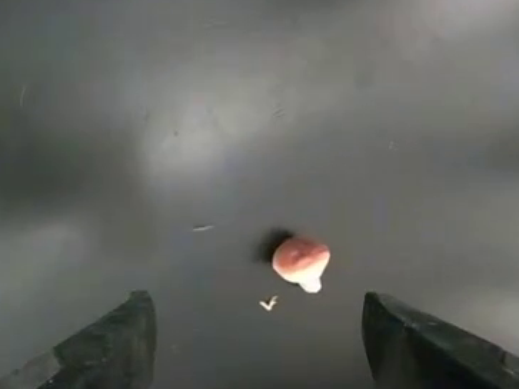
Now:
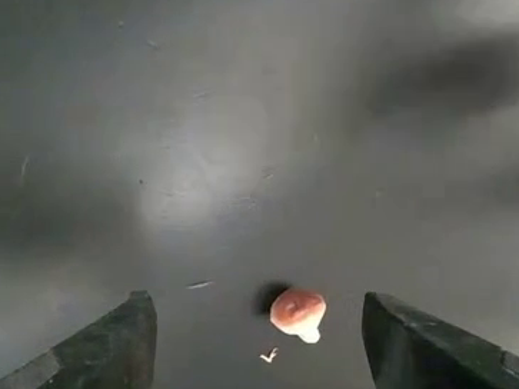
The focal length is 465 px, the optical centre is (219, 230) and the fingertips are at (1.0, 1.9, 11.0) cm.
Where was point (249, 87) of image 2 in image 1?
[260, 24]
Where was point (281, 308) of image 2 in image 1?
[284, 255]
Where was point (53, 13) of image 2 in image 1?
out of view
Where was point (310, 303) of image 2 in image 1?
[315, 252]
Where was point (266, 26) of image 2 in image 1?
out of view
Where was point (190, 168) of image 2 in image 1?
[198, 106]
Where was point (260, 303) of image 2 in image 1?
[264, 249]
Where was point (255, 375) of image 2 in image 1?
[253, 323]
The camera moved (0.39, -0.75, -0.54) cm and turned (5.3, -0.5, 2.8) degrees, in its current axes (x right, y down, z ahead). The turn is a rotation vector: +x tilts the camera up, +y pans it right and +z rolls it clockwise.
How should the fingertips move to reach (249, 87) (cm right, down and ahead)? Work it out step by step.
Same point in image 1: (260, 24)
Lens distortion: small, but there's too little parallax to triangulate reliably
Depth ≈ 24.6 cm
Right of the camera = (x − centre x) × depth ÷ focal length = (249 − 219) × 24.6 ÷ 465 = 1.6 cm
Down from the camera = (y − centre y) × depth ÷ focal length = (87 − 230) × 24.6 ÷ 465 = -7.6 cm
From the fingertips = (right, down, depth) − fingertips = (1.6, -7.6, 24.6) − (1.0, 1.9, 11.0) = (0.6, -9.5, 13.6) cm
Between the fingers? no
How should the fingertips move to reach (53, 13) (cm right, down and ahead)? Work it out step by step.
Same point in image 1: out of view, so can't triangulate
Depth ≈ 20.6 cm
Right of the camera = (x − centre x) × depth ÷ focal length = (53 − 219) × 20.6 ÷ 465 = -7.4 cm
Down from the camera = (y − centre y) × depth ÷ focal length = (13 − 230) × 20.6 ÷ 465 = -9.6 cm
From the fingertips = (right, down, depth) − fingertips = (-7.4, -9.6, 20.6) − (1.0, 1.9, 11.0) = (-8.4, -11.5, 9.6) cm
Between the fingers? no
